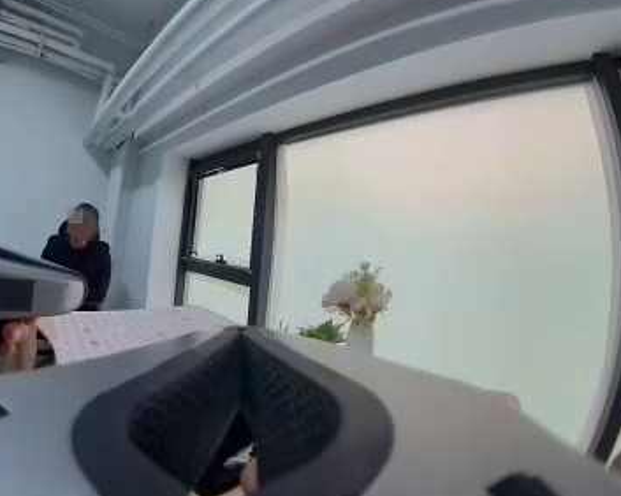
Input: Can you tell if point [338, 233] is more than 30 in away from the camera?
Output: yes
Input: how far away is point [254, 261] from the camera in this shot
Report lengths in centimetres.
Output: 155.0 cm
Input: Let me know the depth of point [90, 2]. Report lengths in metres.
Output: 1.244 m
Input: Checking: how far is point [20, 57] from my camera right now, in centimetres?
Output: 116.3 cm
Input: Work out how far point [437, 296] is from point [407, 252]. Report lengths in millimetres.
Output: 222 mm
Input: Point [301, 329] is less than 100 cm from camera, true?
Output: yes
